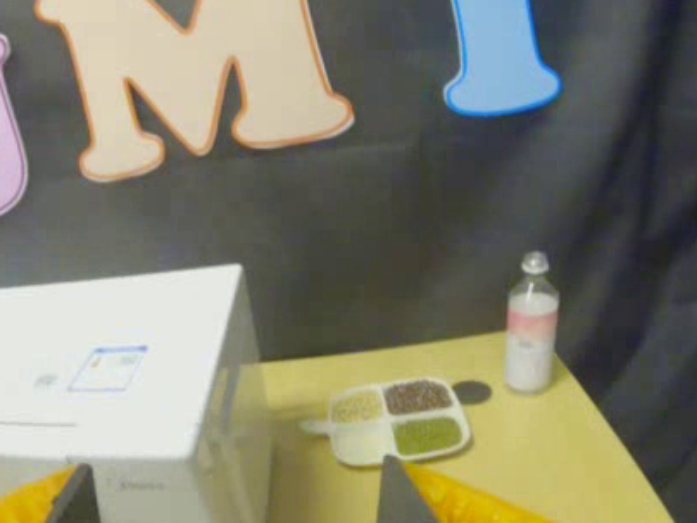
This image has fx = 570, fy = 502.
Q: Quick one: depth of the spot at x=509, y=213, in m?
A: 0.708
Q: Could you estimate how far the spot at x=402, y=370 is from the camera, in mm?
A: 724
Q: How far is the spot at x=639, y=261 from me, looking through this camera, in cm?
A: 75.4
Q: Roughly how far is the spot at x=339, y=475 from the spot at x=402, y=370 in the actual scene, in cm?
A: 21.8
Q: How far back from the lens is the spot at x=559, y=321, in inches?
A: 30.5
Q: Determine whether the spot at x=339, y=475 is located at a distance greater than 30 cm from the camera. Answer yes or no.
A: yes
